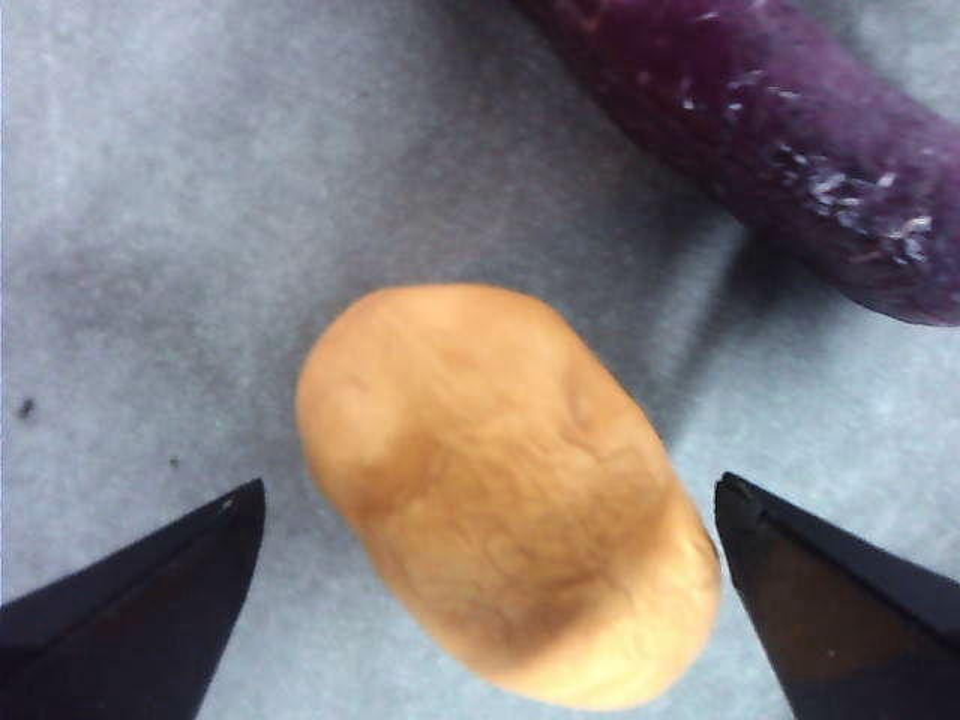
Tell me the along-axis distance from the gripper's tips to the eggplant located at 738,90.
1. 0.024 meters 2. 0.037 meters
1

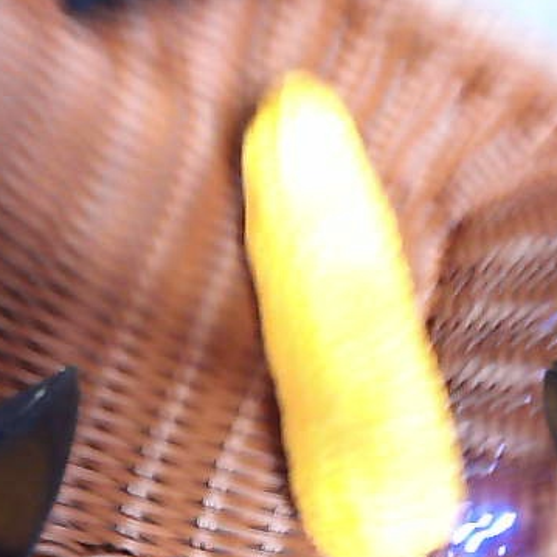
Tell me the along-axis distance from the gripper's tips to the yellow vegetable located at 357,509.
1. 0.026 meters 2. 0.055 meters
2

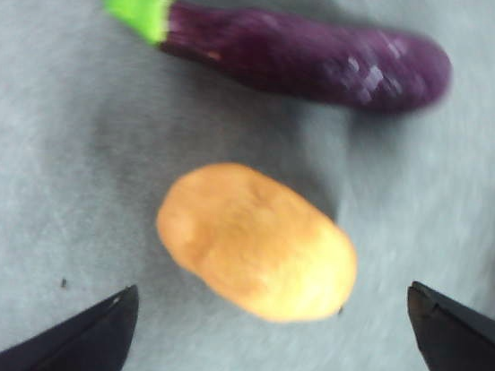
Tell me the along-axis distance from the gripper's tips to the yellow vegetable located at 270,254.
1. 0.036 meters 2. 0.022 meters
1

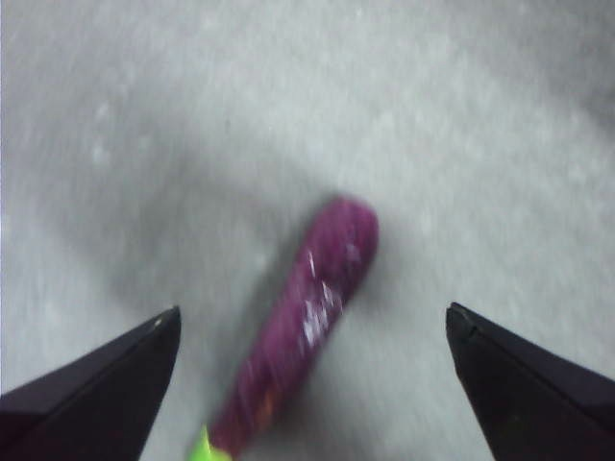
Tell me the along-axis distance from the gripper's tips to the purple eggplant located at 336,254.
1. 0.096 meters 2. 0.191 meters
1

